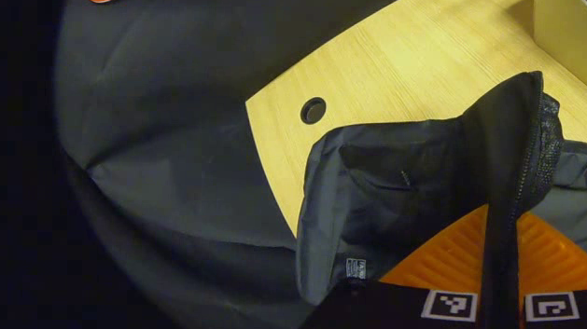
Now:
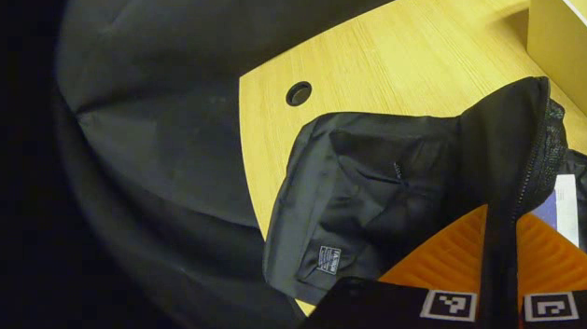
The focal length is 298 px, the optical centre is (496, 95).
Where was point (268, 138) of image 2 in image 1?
[290, 158]
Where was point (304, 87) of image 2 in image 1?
[317, 103]
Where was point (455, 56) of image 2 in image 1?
[466, 53]
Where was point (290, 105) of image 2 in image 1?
[306, 123]
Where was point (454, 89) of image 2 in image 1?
[470, 85]
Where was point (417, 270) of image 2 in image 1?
on the gripper
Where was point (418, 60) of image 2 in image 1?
[430, 60]
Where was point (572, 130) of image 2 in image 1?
out of view
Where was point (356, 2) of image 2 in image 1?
[354, 9]
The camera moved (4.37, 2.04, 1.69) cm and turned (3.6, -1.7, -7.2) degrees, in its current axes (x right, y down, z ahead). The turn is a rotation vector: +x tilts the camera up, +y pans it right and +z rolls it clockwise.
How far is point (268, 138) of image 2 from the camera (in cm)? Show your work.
In image 1: (290, 158)
Lens distortion: too large to triangulate
Depth by eye ~ 43.4 cm
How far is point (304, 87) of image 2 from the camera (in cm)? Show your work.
In image 1: (317, 103)
Lens distortion: too large to triangulate
Depth by eye ~ 49.6 cm
